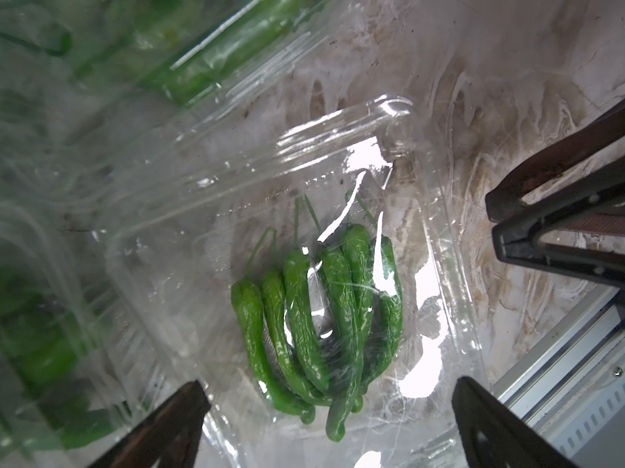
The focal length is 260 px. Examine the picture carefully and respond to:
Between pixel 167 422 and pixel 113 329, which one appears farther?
pixel 113 329

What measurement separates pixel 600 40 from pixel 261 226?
0.875 feet

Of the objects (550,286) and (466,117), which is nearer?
(466,117)

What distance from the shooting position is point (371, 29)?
0.496ft

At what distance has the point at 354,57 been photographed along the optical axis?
15.2 cm

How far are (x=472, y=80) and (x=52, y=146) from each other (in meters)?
0.236

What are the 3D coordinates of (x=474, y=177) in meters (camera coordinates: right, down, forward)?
(0.113, -0.037, 0.176)

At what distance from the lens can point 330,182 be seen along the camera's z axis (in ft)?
0.527

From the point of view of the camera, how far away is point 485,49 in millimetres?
164

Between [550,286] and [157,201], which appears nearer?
[157,201]

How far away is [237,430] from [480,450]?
0.156 m

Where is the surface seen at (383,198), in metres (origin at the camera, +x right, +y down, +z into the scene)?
(0.046, -0.021, 0.168)

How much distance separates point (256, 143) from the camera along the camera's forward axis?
151 millimetres

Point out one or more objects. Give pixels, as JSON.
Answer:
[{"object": "clear plastic container", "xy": [426, 226]}]

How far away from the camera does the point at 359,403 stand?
17.0cm

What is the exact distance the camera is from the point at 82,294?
14.8 cm

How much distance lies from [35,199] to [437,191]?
223 mm

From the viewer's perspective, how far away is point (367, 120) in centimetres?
15.9
